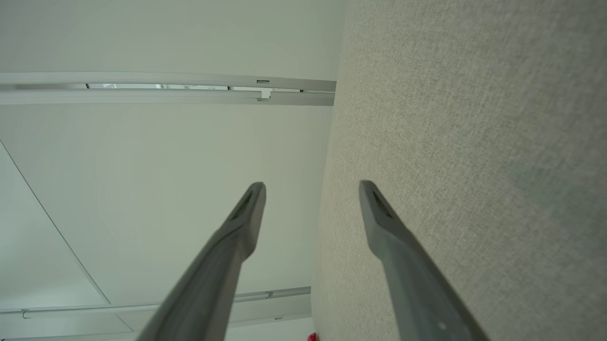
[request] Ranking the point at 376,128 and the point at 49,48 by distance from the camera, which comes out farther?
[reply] The point at 49,48
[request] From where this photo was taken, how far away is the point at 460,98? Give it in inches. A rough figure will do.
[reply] 5in
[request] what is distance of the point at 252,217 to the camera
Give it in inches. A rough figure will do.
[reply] 3in
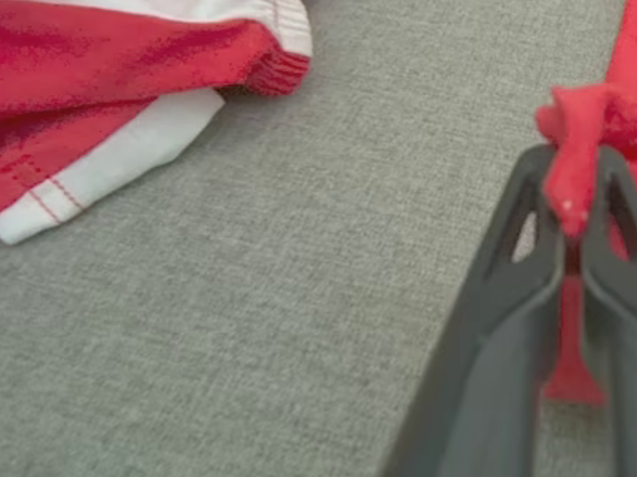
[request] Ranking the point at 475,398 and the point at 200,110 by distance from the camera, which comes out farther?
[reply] The point at 200,110
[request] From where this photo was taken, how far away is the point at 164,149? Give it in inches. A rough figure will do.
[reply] 8in
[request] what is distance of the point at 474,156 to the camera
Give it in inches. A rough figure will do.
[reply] 8in
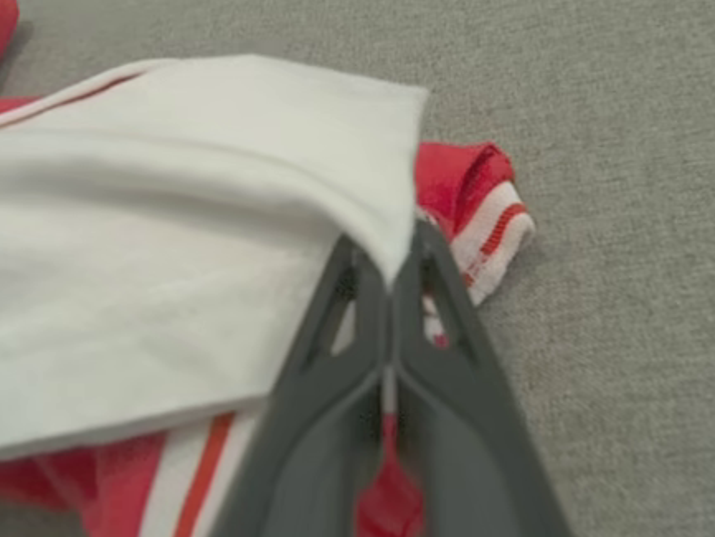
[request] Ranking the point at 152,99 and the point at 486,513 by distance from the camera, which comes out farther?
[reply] The point at 152,99
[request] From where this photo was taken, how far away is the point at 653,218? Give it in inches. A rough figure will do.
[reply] 7in
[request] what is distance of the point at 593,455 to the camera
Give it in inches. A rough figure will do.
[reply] 6in
